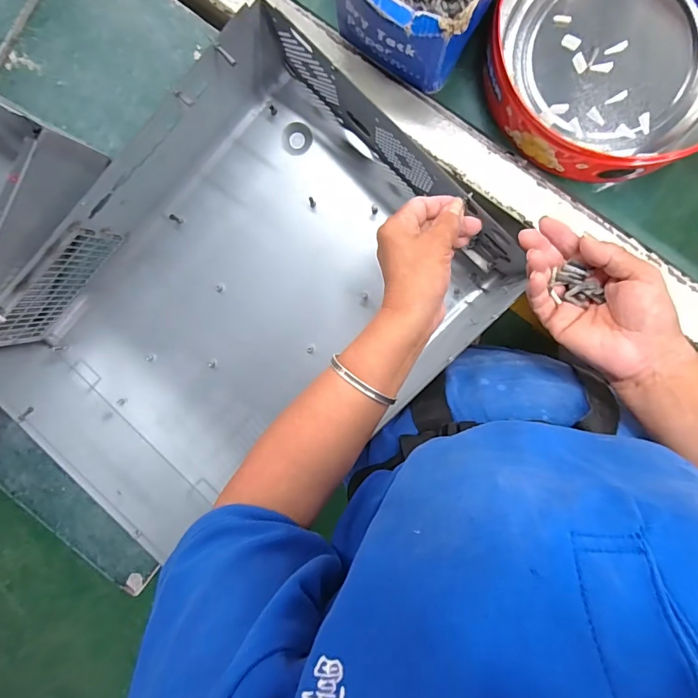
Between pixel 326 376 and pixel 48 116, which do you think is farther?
pixel 48 116

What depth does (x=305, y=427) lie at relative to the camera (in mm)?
296

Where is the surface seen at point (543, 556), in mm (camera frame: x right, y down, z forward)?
(77, 81, 171)

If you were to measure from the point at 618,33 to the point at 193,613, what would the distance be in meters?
0.596

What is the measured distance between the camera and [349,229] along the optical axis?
44.7 centimetres

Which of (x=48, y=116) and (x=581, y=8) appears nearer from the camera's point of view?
(x=581, y=8)

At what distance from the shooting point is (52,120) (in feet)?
1.513

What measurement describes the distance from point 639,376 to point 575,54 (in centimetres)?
34.2

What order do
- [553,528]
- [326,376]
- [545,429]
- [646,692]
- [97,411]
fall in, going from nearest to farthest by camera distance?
[646,692] < [553,528] < [545,429] < [326,376] < [97,411]

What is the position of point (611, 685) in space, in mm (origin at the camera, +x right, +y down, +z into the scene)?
(85, 109, 144)

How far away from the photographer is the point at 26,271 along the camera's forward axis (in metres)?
0.367

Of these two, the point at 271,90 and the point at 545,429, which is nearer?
the point at 545,429

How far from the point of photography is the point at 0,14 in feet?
1.483

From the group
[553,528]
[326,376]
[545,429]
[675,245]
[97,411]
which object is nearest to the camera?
[553,528]

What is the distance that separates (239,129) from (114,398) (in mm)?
339

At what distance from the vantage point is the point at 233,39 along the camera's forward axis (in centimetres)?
33.5

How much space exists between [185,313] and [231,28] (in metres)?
0.282

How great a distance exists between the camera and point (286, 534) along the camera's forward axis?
268mm

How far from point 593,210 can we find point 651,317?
0.201 metres

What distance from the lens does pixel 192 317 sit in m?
0.471

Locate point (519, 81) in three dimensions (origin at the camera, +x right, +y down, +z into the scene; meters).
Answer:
(0.178, -0.281, 0.420)

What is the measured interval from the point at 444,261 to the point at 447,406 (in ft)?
0.393

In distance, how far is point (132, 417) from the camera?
495mm
